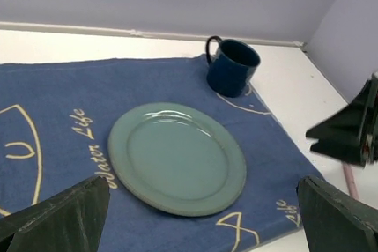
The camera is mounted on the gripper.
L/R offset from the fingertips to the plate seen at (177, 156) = 5.4 cm to the left
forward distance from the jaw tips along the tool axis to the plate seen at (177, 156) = 24.2 cm
